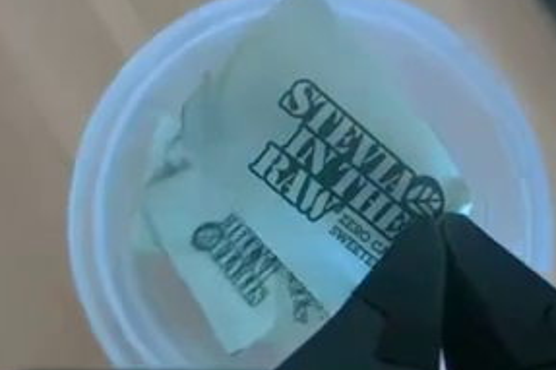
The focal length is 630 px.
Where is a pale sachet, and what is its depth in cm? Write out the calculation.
Position in the image: (307, 138)
Endpoints: (239, 214), (394, 86)
Size in pixels = sqrt((394 - 239)^2 + (214 - 86)^2) = 201 px
Physical size: about 3.8 cm
Distance = focal length * physical size / size in pixels = 630 * 3.8 / 201 = 11.9 cm
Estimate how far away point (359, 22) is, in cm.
15.7
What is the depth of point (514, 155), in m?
0.150
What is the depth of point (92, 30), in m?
0.220
